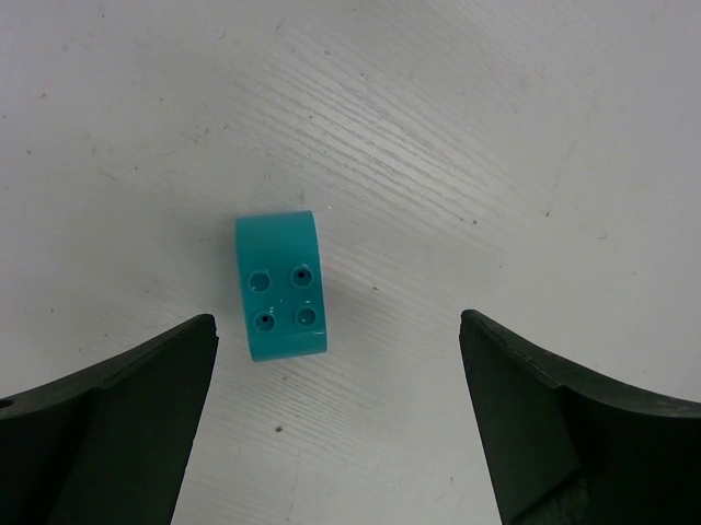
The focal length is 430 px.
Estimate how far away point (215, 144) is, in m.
0.19
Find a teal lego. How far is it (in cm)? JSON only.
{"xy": [276, 245], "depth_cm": 16.8}
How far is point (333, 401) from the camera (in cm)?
22.2
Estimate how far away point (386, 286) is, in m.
0.22
